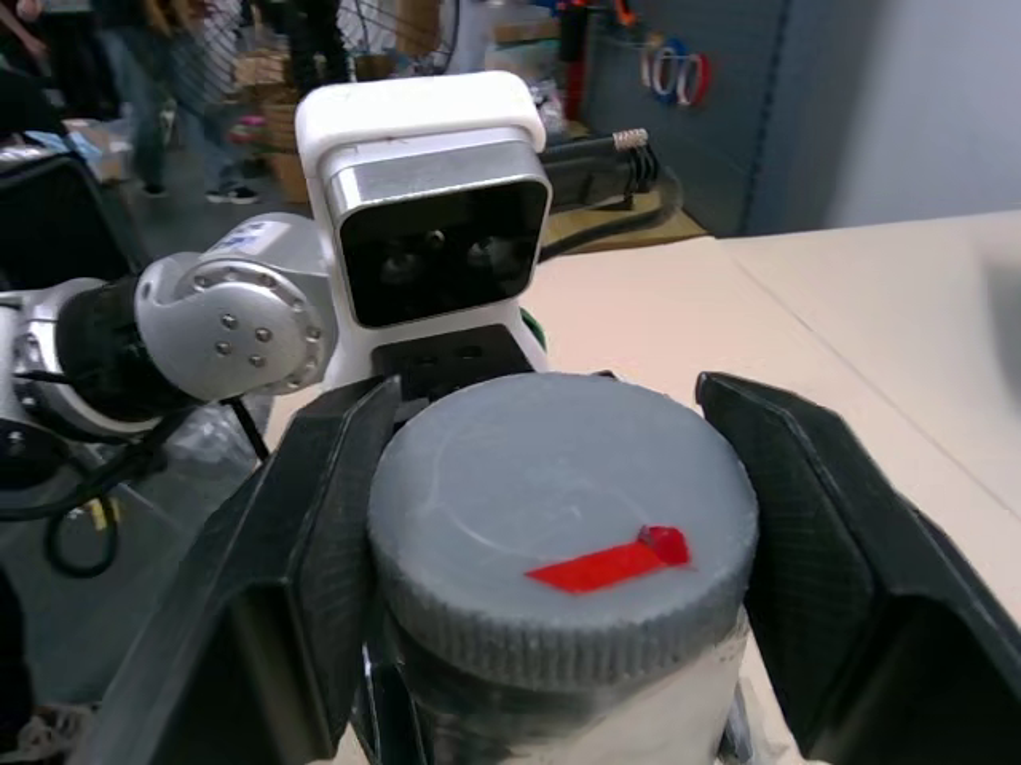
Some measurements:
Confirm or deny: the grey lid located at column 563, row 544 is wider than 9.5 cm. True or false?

false

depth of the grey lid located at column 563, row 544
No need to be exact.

Around 0.07 m.

